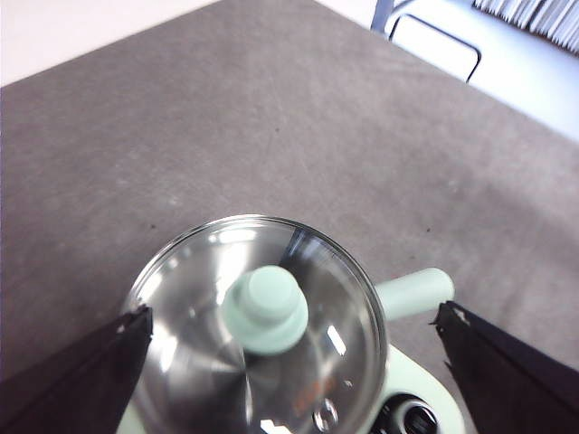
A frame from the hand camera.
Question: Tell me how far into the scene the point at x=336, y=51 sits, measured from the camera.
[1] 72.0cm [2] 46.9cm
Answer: 1

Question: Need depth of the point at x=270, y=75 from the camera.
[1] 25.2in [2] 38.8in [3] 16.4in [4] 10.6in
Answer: 1

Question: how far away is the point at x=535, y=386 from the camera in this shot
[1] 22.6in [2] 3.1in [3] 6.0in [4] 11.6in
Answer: 2

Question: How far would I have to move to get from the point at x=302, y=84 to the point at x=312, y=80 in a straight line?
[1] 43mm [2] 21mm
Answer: 2

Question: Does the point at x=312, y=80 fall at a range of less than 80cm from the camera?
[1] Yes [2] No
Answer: 1

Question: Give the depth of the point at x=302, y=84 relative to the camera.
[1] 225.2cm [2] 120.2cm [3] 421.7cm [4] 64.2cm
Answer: 4

